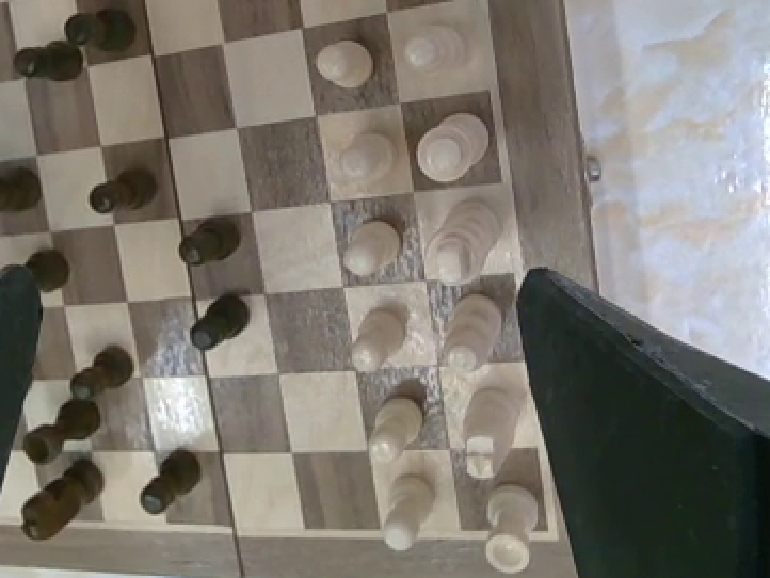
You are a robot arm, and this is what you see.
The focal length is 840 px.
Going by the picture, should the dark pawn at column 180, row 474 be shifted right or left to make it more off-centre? left
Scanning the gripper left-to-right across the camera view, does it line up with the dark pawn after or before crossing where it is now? before
